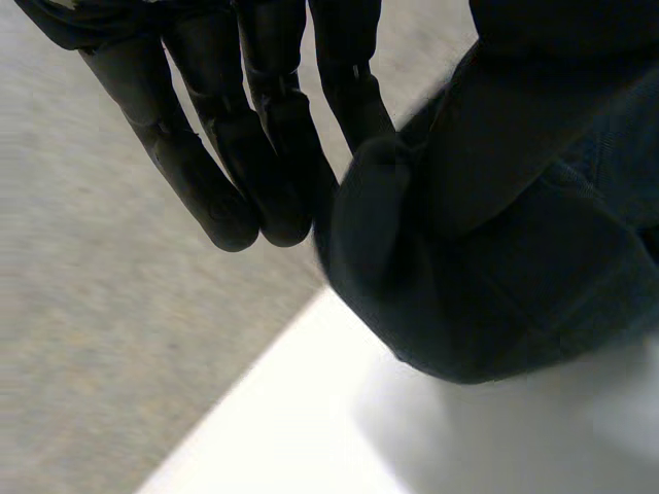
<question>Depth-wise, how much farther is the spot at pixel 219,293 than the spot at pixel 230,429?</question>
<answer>81mm.</answer>
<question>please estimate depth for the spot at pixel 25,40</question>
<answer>488mm.</answer>
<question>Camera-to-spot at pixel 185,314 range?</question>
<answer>543mm.</answer>
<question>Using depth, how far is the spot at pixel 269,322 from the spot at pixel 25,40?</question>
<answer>466mm.</answer>
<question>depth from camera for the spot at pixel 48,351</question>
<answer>496mm.</answer>
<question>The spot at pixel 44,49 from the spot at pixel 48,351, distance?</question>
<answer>373mm.</answer>
